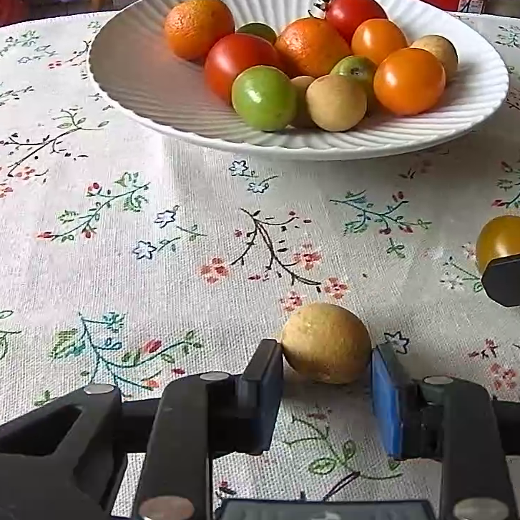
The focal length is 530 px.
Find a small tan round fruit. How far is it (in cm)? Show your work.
Position in the image: (325, 344)
Opposite edges: (318, 382), (334, 304)
Size in pixels = sqrt((334 - 318)^2 + (382 - 304)^2) = 80 px
Real size ≈ 2.4 cm
Depth = focal length * real size / size in pixels = 530 * 2.4 / 80 = 15.9 cm
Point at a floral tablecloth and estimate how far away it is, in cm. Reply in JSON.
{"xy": [56, 209], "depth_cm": 20.6}
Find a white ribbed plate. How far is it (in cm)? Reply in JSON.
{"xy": [127, 80], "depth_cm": 22.3}
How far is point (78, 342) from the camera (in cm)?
16.0
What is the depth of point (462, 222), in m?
0.226
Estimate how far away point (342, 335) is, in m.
0.151
